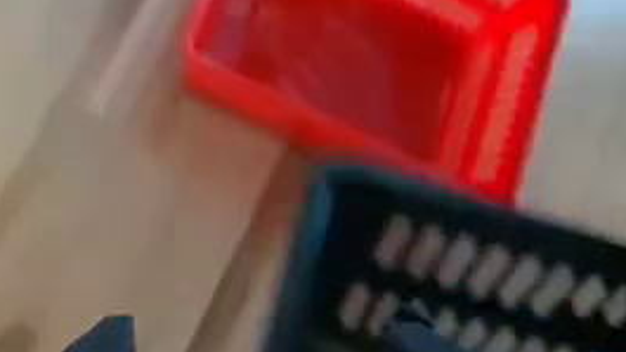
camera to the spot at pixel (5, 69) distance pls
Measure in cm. Approx. 31 cm
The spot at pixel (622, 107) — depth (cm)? Approx. 45 cm
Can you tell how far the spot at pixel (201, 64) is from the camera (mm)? Approx. 293 mm
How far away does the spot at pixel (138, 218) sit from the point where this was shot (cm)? Approx. 32 cm
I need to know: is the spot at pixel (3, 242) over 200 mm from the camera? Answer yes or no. Yes
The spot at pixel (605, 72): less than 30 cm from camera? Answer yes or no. No
